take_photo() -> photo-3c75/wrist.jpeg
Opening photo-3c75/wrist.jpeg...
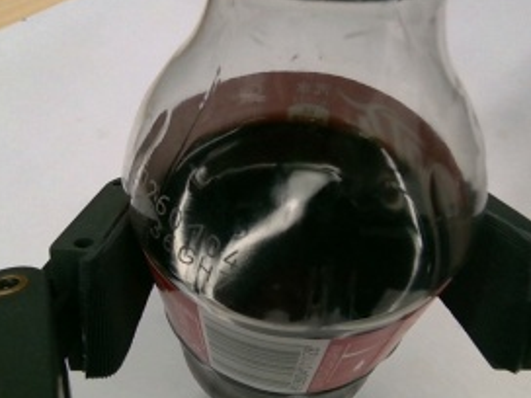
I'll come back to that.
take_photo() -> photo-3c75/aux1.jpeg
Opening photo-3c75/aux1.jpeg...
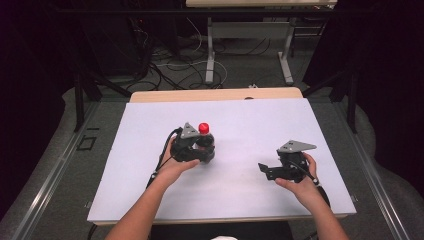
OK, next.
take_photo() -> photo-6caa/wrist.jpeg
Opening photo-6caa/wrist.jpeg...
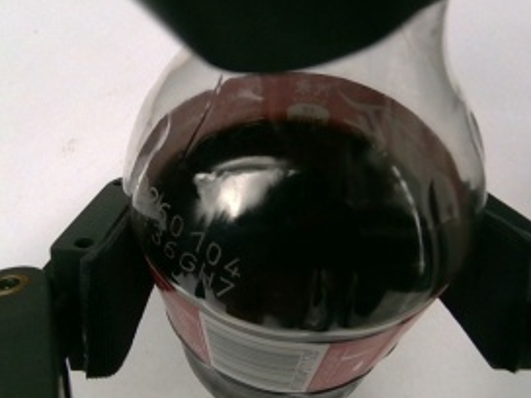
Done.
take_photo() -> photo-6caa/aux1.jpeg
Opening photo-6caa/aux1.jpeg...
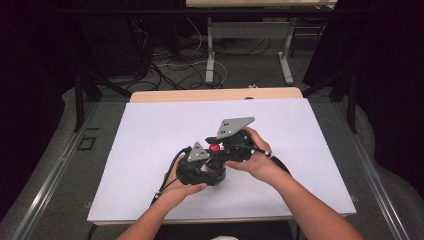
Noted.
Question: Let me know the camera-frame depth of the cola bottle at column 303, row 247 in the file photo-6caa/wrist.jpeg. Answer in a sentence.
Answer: It's about 65 mm away.

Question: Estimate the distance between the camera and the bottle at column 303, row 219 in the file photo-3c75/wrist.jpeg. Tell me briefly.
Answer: 69 mm or so.

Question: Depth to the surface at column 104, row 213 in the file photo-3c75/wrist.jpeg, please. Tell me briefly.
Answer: About 87 mm.

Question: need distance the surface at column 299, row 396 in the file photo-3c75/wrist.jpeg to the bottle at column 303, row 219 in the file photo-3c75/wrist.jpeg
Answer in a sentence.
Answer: My estimate is 44 mm.

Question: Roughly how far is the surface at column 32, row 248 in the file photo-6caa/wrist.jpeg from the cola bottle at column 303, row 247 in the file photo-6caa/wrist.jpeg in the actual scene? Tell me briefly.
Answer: Just about 187 mm.

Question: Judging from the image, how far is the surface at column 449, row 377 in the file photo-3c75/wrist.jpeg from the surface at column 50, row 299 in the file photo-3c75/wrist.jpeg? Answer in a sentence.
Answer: I get 168 mm.

